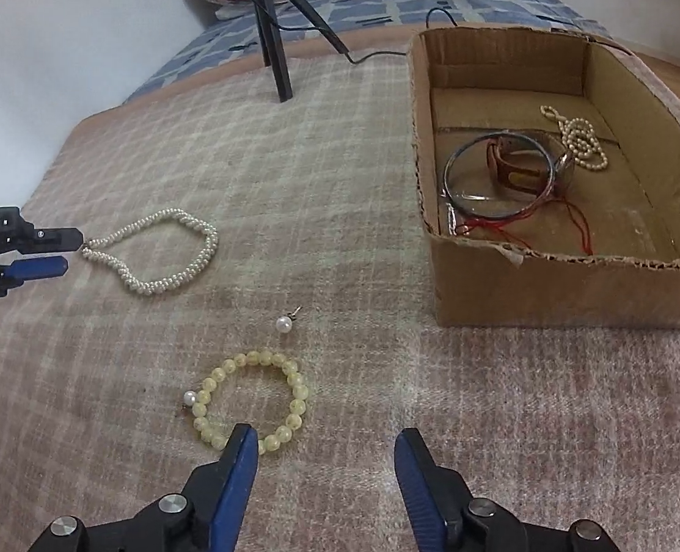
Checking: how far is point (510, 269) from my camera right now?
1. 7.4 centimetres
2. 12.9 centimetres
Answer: 2.
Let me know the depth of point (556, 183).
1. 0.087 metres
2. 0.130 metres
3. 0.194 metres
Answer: 3.
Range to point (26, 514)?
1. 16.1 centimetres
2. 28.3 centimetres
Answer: 1.
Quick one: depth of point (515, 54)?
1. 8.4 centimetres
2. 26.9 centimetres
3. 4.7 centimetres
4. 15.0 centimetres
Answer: 2.
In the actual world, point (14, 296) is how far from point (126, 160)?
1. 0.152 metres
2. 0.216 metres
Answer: 2.
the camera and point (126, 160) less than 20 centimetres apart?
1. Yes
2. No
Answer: 2.
